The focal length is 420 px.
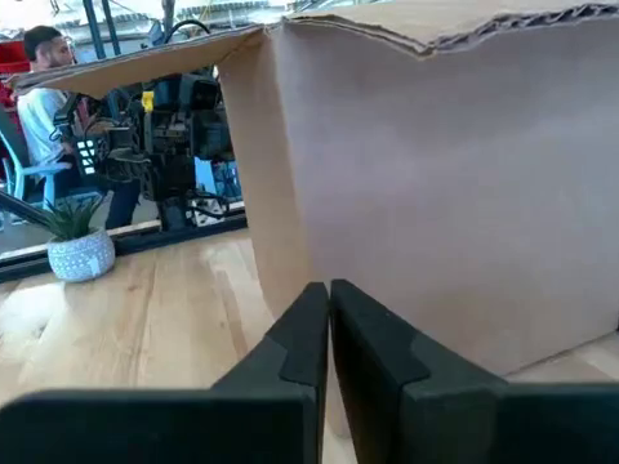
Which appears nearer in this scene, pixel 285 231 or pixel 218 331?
pixel 285 231

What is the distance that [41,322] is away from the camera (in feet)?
1.72

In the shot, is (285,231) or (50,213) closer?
(285,231)

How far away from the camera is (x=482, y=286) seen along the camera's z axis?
0.30 meters

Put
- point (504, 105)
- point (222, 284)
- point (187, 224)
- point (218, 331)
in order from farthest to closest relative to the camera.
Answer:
1. point (187, 224)
2. point (222, 284)
3. point (218, 331)
4. point (504, 105)

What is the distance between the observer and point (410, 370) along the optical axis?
6.3cm

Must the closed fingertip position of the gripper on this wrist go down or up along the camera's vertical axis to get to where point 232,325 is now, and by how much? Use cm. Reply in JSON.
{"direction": "down", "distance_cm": 8.5}

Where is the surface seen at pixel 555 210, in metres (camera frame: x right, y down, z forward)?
(0.172, -0.015, 0.299)

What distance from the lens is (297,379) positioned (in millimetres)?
59

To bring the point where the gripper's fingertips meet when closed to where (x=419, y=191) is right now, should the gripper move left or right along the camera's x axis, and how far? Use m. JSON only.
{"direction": "right", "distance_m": 0.060}

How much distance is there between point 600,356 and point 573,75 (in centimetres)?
22.4

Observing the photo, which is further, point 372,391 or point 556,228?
point 556,228

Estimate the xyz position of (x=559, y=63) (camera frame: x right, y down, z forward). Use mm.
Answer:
(151, -102, 258)

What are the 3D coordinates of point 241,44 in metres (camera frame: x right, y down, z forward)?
(-0.040, -0.109, 0.242)

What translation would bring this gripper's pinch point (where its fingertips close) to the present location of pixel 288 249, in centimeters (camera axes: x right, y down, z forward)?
(-2.1, -0.7, 18.5)

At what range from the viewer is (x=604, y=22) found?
255mm

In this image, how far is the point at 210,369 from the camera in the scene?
39.2cm

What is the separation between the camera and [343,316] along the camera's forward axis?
0.283 ft

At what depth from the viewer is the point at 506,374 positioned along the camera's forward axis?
1.106 ft

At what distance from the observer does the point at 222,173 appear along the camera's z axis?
2.535 feet

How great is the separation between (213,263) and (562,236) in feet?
1.52

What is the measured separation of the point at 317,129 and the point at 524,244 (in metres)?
0.18

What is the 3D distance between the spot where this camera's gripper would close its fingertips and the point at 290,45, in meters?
0.15

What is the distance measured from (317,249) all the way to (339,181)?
4.2 cm

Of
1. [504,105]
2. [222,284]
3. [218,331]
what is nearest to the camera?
[504,105]

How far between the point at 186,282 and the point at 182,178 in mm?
218

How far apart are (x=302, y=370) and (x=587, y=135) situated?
0.30 meters
